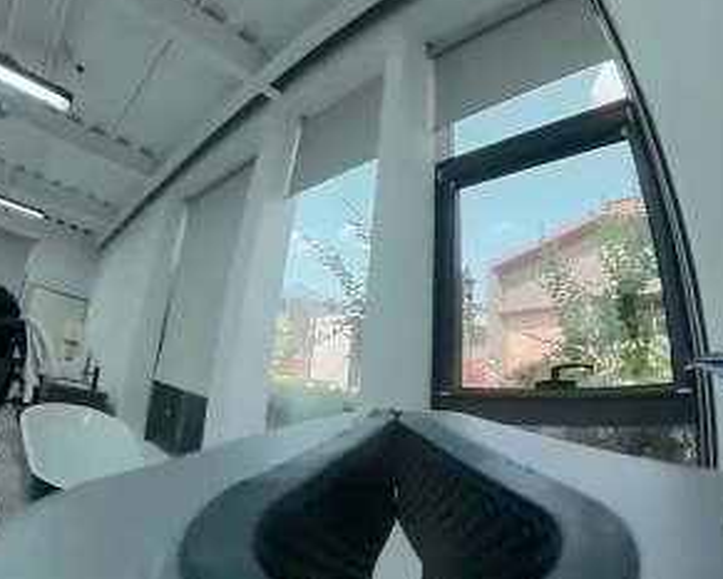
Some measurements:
how far is it the spot at (100, 93) to the spot at (691, 23)
Use m. 3.46
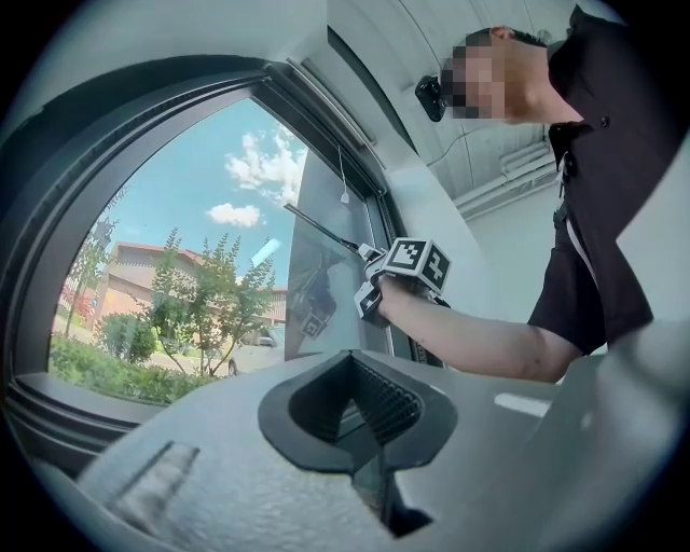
how far is it the spot at (395, 247) to the spot at (417, 312)
Use m. 0.11
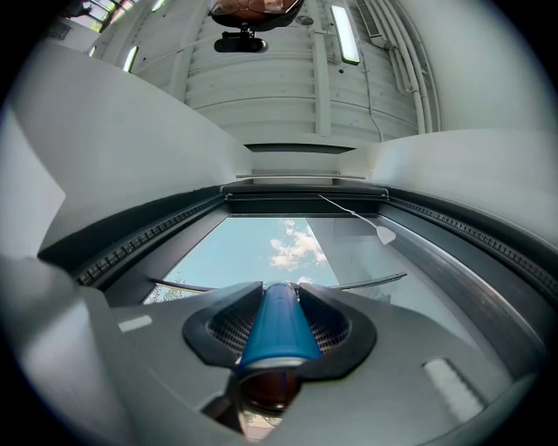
how far is it the spot at (336, 141) to the spot at (364, 181)
Use m. 0.70
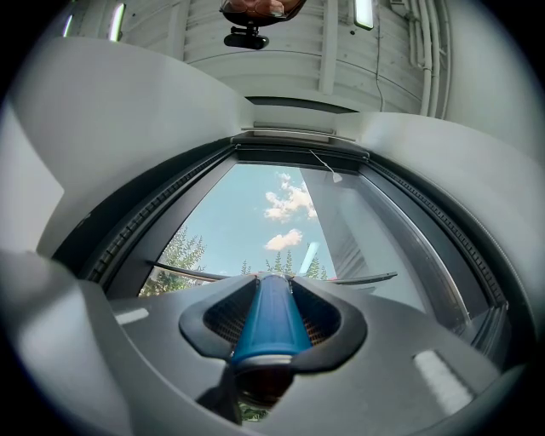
how far is it the spot at (376, 173) to the spot at (163, 163)
Use m. 0.74
